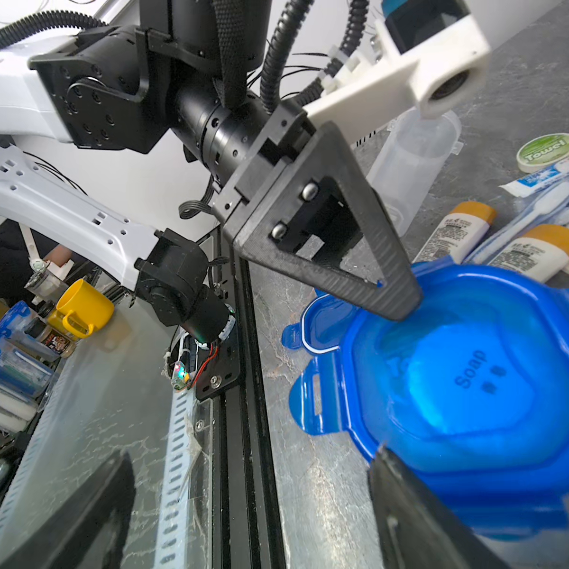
For the next grasp on the bottle at pixel (455, 238), shift left or shift right? Answer: right
how far the tan cap at pixel (560, 235) from gripper fingers
Measure in cm. Roughly is fine. Answer: 29
how far is the bottle at pixel (455, 238) in front of gripper along the direction its pointing
Measure in cm. Roughly is fine. Answer: 23
